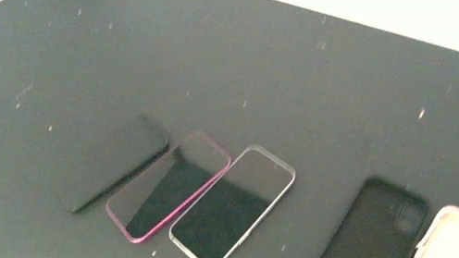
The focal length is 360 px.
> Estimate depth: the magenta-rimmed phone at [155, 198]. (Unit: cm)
Roughly 42.1 cm.
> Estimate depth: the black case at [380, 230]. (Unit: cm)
Roughly 37.5 cm.
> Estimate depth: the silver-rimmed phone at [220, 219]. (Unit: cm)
Roughly 39.7 cm.
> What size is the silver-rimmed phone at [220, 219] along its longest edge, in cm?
Roughly 15.1 cm.
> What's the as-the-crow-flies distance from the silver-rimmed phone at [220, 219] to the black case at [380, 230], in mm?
Roughly 169 mm.
